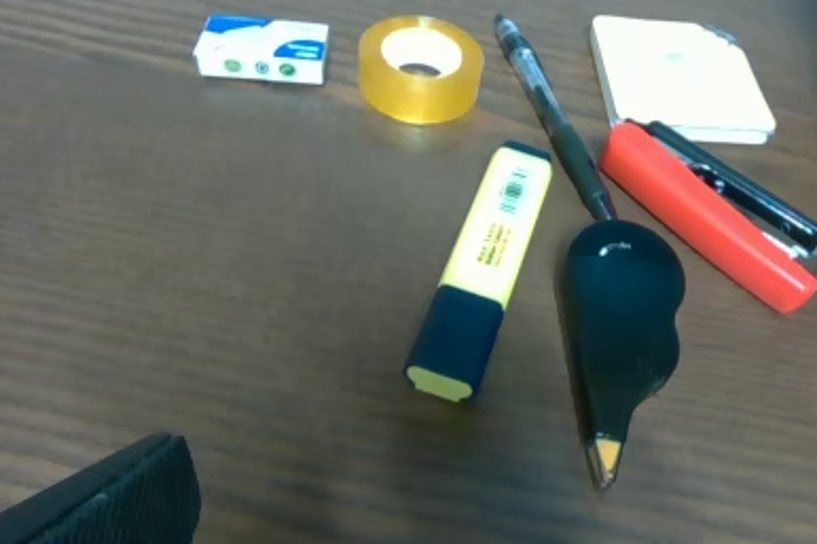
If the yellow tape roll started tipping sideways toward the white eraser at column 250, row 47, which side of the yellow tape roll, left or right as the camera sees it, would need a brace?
left

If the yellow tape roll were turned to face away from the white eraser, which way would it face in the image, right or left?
right

